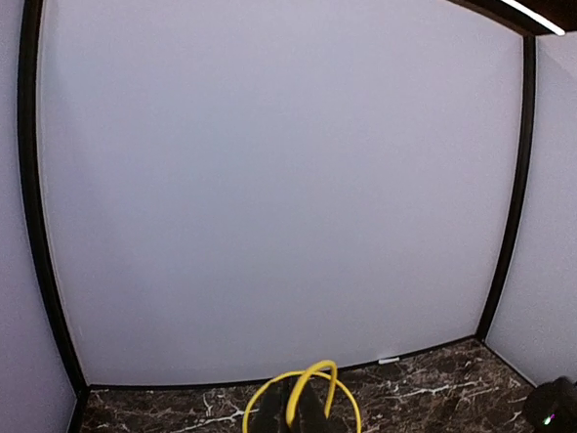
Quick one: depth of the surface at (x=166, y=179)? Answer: Roughly 23.3 inches.
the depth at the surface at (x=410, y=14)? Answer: Around 24.0 inches.
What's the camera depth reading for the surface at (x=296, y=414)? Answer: 2.9 inches from the camera.
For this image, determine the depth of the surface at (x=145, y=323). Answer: Roughly 26.0 inches.
